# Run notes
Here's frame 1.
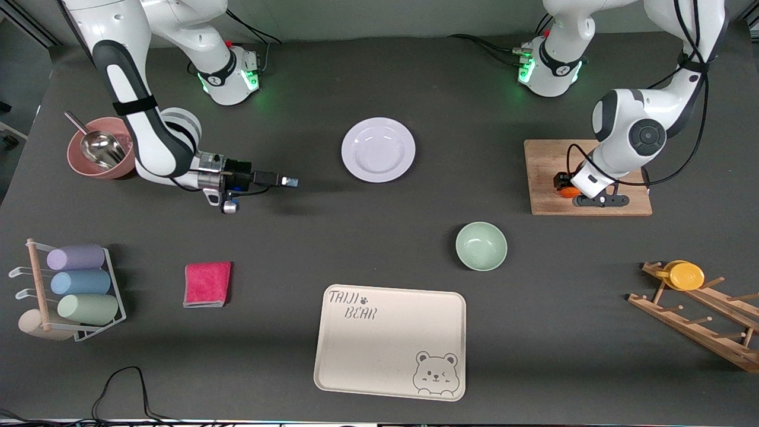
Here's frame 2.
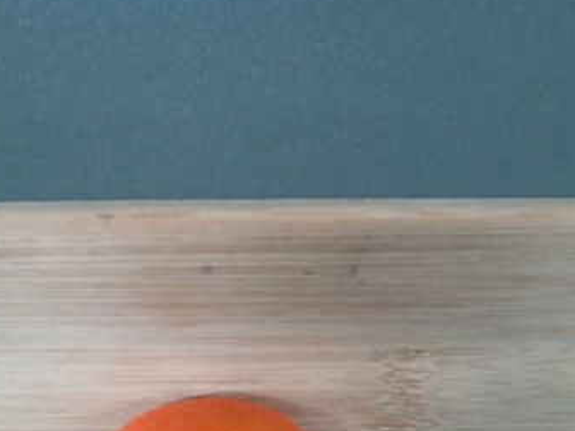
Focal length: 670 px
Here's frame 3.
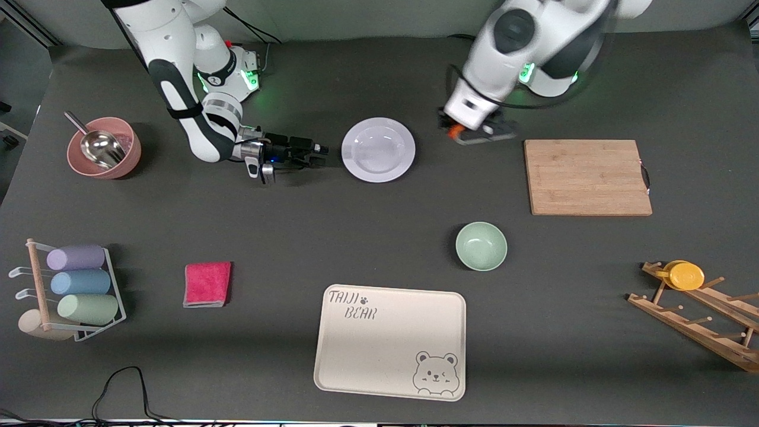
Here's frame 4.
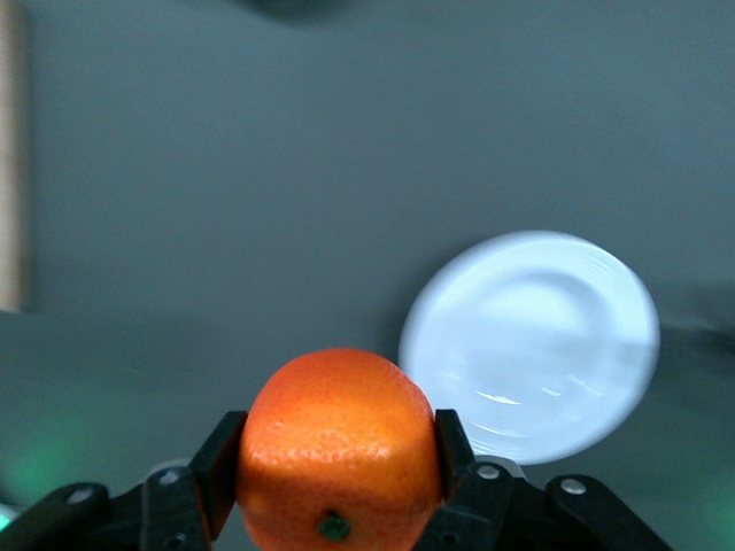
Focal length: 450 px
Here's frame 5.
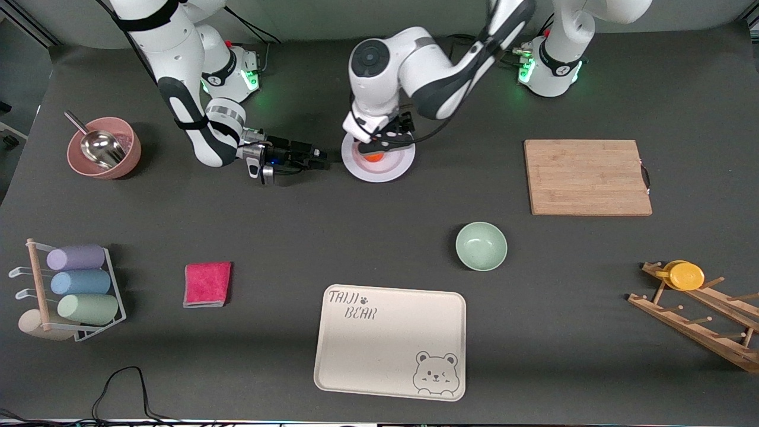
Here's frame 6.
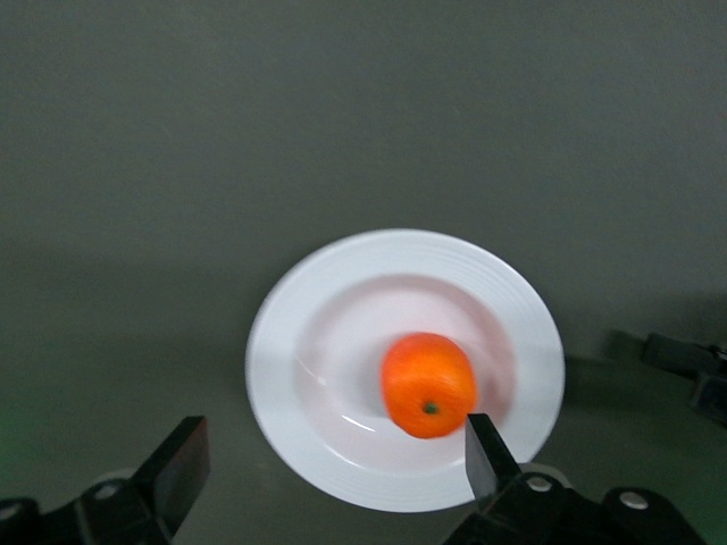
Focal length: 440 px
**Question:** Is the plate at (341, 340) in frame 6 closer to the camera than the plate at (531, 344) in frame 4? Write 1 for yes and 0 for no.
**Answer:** 1

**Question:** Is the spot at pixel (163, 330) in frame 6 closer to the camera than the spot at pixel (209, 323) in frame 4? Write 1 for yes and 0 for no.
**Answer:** 1

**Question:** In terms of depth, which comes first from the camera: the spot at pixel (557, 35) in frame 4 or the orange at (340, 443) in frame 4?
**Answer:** The orange at (340, 443) in frame 4

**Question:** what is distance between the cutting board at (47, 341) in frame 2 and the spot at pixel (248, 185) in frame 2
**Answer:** About 6.4 centimeters

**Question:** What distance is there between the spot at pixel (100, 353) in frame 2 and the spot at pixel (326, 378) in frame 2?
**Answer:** About 5.7 centimeters

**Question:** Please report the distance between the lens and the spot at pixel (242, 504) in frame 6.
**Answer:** About 37.9 centimeters

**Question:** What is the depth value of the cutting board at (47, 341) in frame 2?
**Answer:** About 16.2 centimeters

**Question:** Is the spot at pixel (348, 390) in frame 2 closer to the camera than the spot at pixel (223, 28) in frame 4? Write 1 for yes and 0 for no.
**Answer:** 1

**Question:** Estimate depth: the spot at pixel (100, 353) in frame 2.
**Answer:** About 16.3 centimeters

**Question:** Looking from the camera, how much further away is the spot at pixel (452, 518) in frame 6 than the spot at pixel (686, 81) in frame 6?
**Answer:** About 9.6 centimeters

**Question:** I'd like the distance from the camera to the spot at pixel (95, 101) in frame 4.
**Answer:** About 34.0 centimeters

